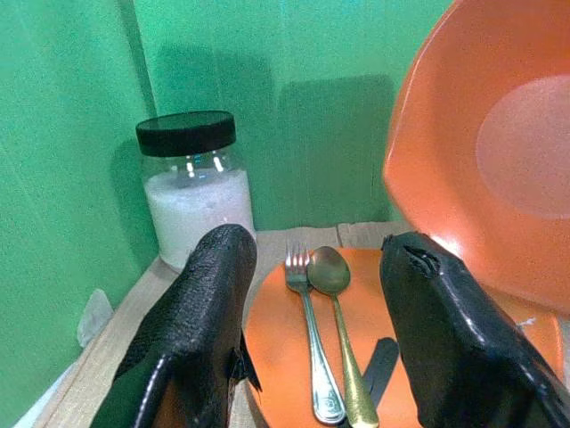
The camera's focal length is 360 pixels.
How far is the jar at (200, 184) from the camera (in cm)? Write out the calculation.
Actual size ≈ 10.6 cm
Edges: (146, 198), (247, 174)
Size in pixels = √((247 − 146)² + (198 − 174)²) = 104 px
Distance from the camera = focal length × actual size / size in pixels = 360 × 10.6 / 104 = 36.7 cm
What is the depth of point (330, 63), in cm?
38.9
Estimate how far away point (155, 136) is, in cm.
31.9
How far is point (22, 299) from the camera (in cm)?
25.0
